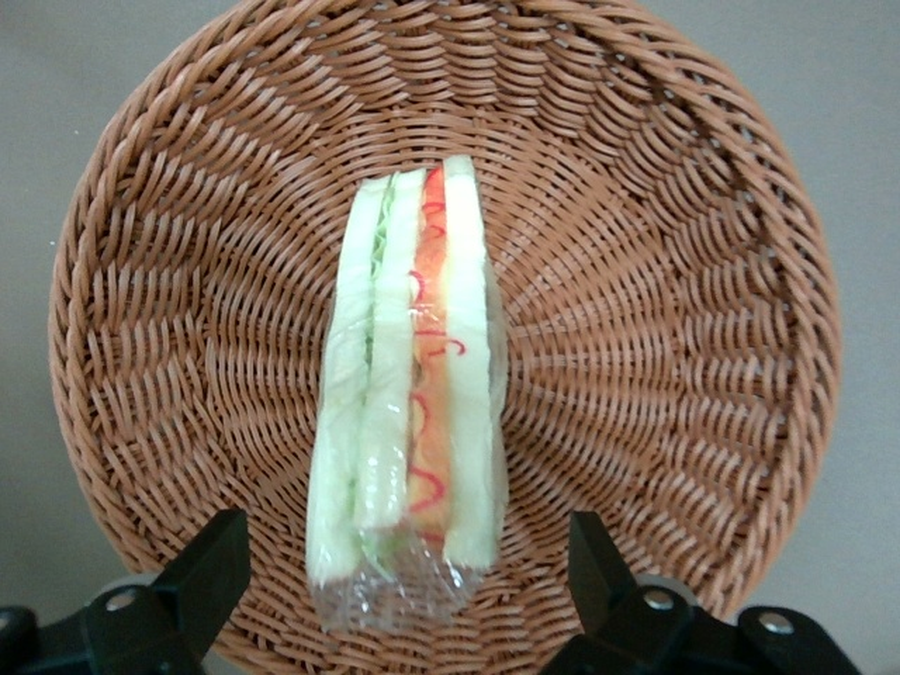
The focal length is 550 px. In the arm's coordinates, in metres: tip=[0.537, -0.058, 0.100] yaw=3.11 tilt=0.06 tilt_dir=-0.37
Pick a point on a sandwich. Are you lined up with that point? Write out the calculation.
Sandwich: pixel (408, 409)
Spot straight below the gripper: (413, 519)
Offset right in the image ≈ 0.001 m
Offset up in the image ≈ 0.037 m
Image right, in the arm's axes = (cos(yaw), sin(yaw)) = (cos(3.11), sin(3.11)) = (-1.000, 0.032)
Image up, in the arm's axes = (-sin(yaw), cos(yaw)) = (-0.032, -1.000)
Move = offset right * image right + offset up * image up = 0.001 * (-1.000, 0.032) + 0.037 * (-0.032, -1.000) = (-0.002, -0.037) m
New position = tip + move = (0.537, -0.058) + (-0.002, -0.037) = (0.535, -0.095) m
Length of the move = sqrt((-0.002)^2 + (-0.037)^2) = 0.037 m
Lined up (within 0.02 m)? 0.037 >= 0.02, so no
